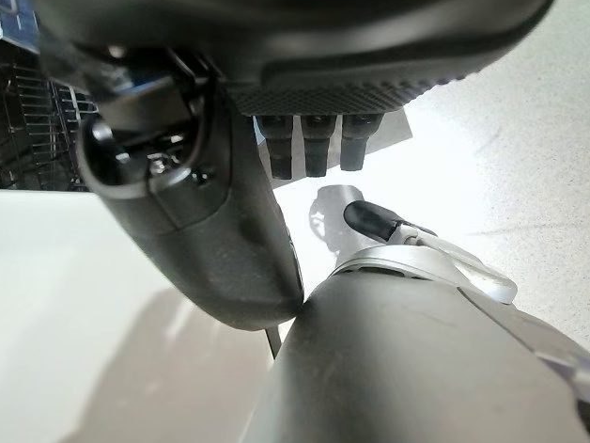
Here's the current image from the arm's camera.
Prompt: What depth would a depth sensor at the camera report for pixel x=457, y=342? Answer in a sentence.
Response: From the lens, pixel x=457, y=342 is about 6.3 cm away.

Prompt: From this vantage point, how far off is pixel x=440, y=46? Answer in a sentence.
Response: From the viewpoint of this photo, pixel x=440, y=46 is 4.7 cm away.

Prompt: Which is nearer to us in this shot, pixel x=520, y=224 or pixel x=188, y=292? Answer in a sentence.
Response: Looking at pixel x=520, y=224 and pixel x=188, y=292, the camera sits closer to pixel x=188, y=292.

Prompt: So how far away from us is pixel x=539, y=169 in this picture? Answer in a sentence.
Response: Pixel x=539, y=169 is at a depth of 55.4 cm.

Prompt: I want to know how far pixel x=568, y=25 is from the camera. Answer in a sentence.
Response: The camera is separated from pixel x=568, y=25 by 54.5 cm.

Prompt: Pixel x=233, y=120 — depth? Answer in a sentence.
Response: As far as I can tell, pixel x=233, y=120 is 5.6 cm from the camera.

